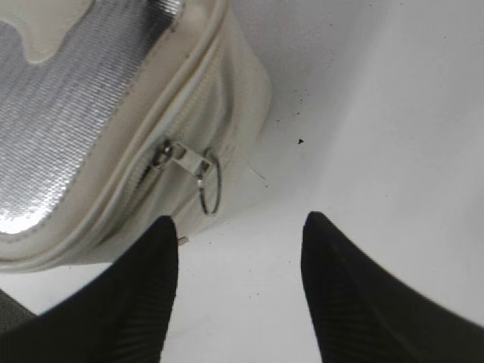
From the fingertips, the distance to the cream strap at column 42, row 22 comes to four inches.
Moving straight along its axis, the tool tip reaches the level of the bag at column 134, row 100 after one inch.
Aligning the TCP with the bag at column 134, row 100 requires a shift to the left.
